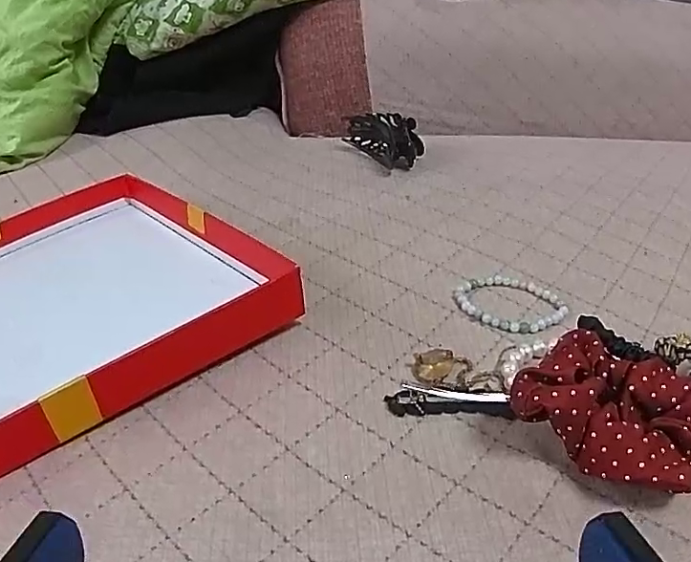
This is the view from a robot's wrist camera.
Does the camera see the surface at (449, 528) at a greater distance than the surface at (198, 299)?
no
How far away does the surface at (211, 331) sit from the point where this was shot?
Roughly 28.7 centimetres from the viewpoint.
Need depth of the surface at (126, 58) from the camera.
Looks like 67.5 centimetres.
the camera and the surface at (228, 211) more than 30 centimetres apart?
yes
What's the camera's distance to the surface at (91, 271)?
It's about 38.6 centimetres away.
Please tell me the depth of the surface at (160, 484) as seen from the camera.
Depth: 23.6 centimetres.
